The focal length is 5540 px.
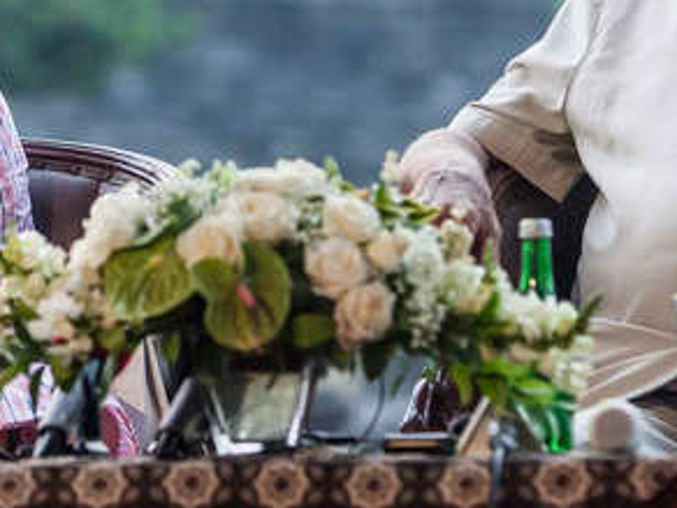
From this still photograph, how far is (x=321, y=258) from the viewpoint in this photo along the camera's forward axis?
5450mm

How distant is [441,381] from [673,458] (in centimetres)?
193

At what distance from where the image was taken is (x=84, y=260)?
558 cm

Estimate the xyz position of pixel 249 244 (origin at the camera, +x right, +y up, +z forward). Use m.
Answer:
(-0.09, 0.01, 5.52)

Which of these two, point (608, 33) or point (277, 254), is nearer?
point (277, 254)

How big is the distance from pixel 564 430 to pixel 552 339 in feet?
0.95

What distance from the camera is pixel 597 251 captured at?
298 inches

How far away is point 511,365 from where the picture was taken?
5584 mm

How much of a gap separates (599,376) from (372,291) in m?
1.87

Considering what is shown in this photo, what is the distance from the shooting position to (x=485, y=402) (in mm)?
5639

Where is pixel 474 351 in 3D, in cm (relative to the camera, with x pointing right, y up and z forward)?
(14, -10, 560)

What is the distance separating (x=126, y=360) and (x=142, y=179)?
2.31 metres

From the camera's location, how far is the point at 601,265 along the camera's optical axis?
24.7 feet

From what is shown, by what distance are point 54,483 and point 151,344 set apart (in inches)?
34.8

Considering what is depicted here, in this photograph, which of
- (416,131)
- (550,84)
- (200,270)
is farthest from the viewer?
(416,131)

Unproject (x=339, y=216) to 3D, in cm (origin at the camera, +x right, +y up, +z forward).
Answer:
(0, 4, 550)

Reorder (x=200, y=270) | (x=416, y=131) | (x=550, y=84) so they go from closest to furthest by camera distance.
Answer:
(x=200, y=270)
(x=550, y=84)
(x=416, y=131)

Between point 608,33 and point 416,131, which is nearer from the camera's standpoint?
point 608,33

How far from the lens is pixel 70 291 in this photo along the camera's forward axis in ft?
18.4

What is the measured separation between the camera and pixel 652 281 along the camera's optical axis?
7.39 meters

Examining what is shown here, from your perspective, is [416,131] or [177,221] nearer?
[177,221]

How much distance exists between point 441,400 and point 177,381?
4.55ft

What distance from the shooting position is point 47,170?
8.52 m
